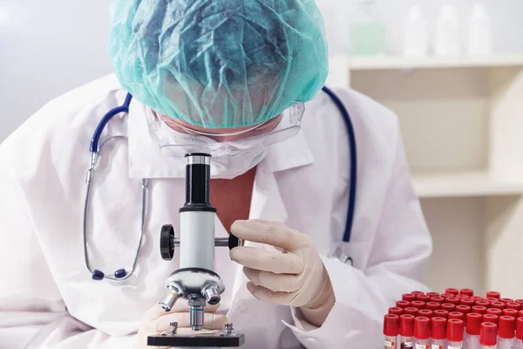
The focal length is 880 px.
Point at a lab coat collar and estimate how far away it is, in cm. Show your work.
Pixel: (176, 167)
Opposite edges: (129, 147), (312, 158)
Span in the image = sqrt((312 - 129)**2 + (158 - 147)**2) = 183 px
Actual span ~ 20.1 cm
Depth = focal length * actual span / span in the image = 880 * 20.1 / 183 = 96.7 cm
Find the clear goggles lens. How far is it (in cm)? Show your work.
Pixel: (213, 141)
Opposite edges: (158, 141), (299, 129)
Span in the image = sqrt((299 - 158)**2 + (141 - 129)**2) = 142 px
Actual span ~ 13.7 cm
Depth = focal length * actual span / span in the image = 880 * 13.7 / 142 = 84.9 cm
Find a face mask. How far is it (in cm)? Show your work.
Pixel: (206, 146)
Opposite edges: (152, 133), (254, 166)
Span in the image = sqrt((254 - 152)**2 + (166 - 133)**2) = 107 px
Actual span ~ 10.9 cm
Depth = focal length * actual span / span in the image = 880 * 10.9 / 107 = 89.6 cm
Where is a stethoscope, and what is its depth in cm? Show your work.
Pixel: (144, 186)
Opposite edges: (86, 199), (356, 173)
Span in the image = sqrt((356 - 86)**2 + (199 - 173)**2) = 271 px
Actual span ~ 29.6 cm
Depth = focal length * actual span / span in the image = 880 * 29.6 / 271 = 96.1 cm
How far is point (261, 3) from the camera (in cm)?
78.9
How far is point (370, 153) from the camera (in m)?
1.06
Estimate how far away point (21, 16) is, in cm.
132.5
